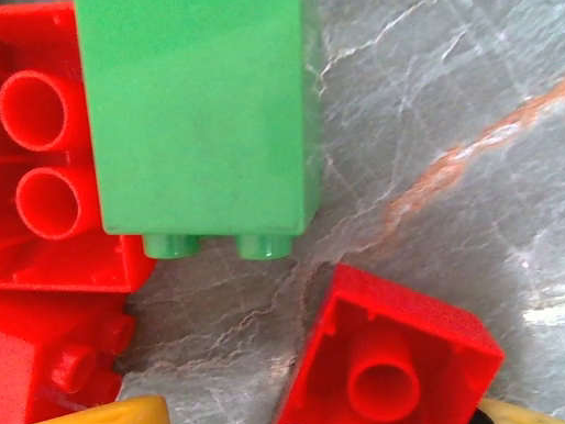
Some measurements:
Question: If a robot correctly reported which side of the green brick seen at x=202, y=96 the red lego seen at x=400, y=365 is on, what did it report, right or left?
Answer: Right.

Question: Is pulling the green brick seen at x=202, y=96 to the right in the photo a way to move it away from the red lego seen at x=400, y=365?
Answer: No.

